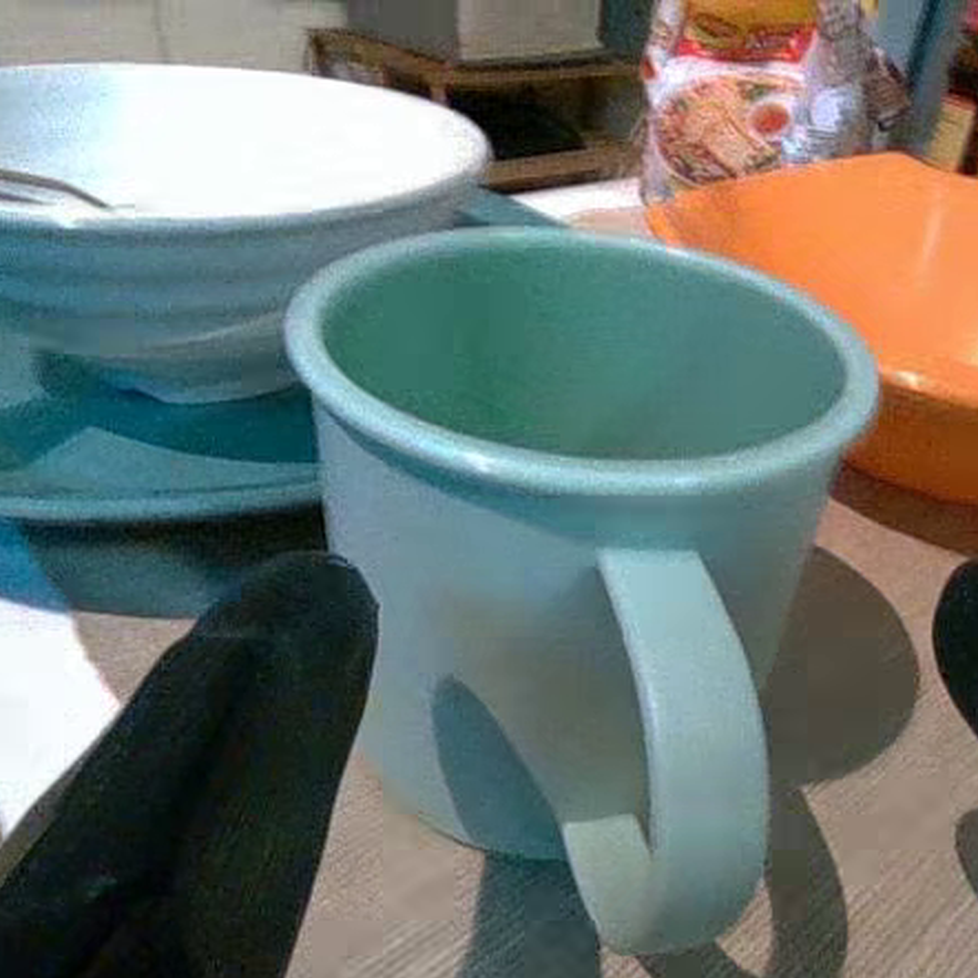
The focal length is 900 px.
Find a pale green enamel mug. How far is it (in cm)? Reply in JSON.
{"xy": [576, 532], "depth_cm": 10.1}
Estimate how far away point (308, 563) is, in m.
0.091
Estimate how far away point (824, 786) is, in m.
0.162
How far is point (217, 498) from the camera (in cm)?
18.3
